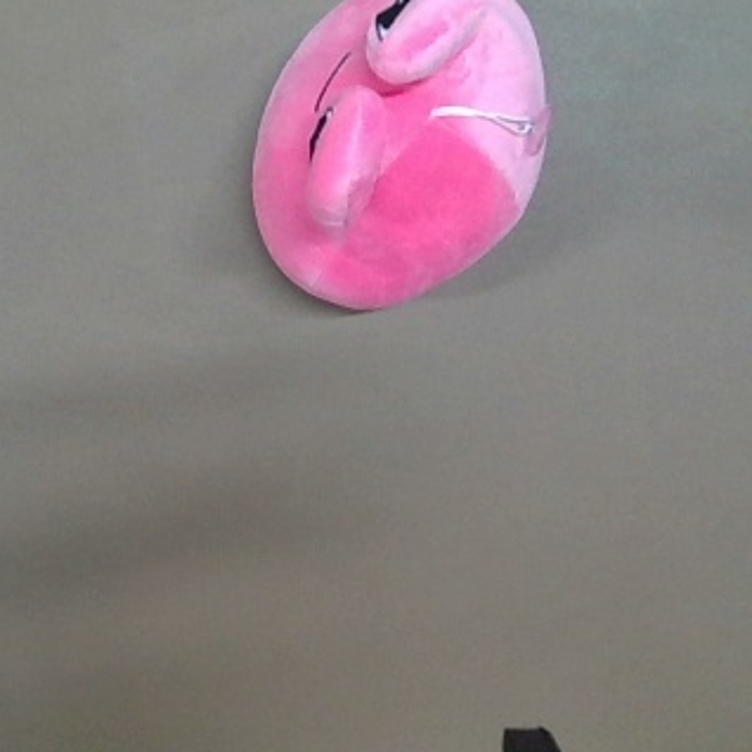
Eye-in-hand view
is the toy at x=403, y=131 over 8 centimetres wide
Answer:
Yes.
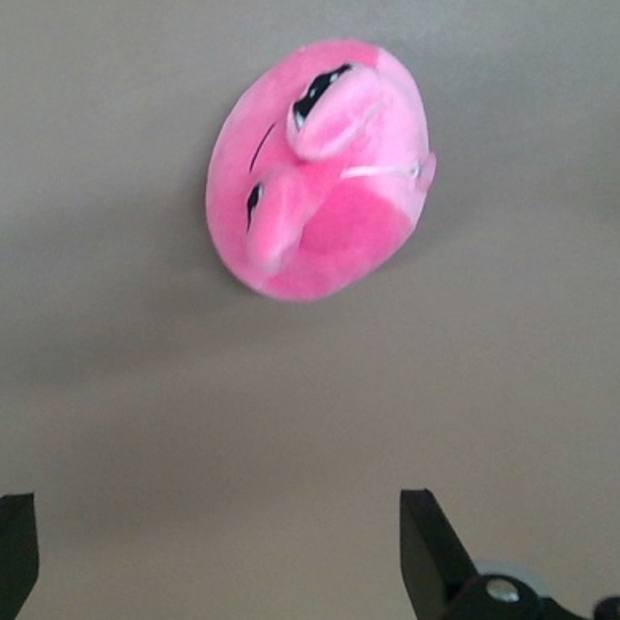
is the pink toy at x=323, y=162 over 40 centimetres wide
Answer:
No.
